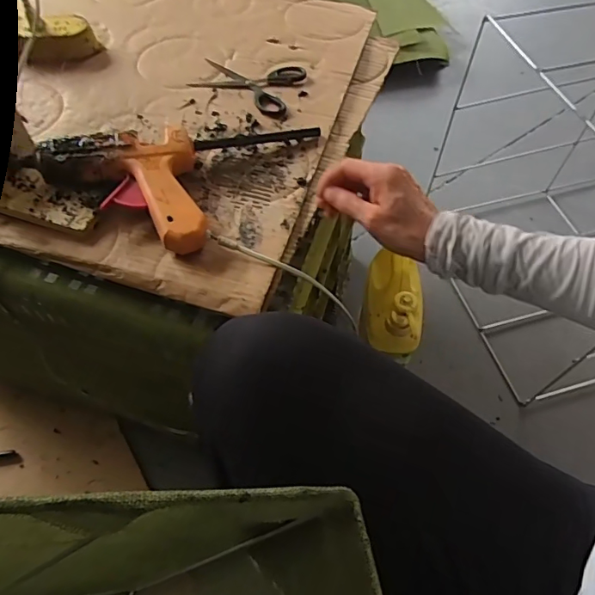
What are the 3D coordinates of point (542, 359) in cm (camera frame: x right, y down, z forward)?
(39.3, 10.0, 79.3)

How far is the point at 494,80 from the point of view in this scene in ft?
3.582

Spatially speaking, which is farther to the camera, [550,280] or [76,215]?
[76,215]

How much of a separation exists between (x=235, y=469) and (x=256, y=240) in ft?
0.812

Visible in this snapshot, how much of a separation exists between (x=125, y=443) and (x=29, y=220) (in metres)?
0.370

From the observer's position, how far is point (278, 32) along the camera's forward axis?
70.6 cm

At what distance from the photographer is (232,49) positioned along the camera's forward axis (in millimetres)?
688

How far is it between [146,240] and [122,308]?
0.240 feet

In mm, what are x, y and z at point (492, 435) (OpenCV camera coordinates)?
(151, 107, 385)

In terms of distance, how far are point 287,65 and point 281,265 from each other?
1.055ft

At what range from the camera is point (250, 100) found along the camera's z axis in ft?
2.042

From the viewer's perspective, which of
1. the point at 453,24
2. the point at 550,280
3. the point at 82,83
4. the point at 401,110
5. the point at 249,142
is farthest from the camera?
the point at 453,24

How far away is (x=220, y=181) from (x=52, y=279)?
0.206m

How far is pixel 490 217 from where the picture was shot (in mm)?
984

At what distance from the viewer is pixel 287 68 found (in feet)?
2.133

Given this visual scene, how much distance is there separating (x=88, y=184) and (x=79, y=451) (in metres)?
0.419

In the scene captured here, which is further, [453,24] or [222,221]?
[453,24]

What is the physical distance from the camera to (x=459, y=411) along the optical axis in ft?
1.243

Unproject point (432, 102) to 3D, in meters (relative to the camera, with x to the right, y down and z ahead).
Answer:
(0.327, -0.470, 1.196)

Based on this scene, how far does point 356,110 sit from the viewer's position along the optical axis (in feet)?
2.066

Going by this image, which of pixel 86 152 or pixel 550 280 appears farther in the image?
pixel 86 152

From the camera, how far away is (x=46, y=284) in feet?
1.695

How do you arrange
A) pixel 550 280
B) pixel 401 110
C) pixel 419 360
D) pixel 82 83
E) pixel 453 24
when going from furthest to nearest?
pixel 453 24
pixel 401 110
pixel 419 360
pixel 82 83
pixel 550 280
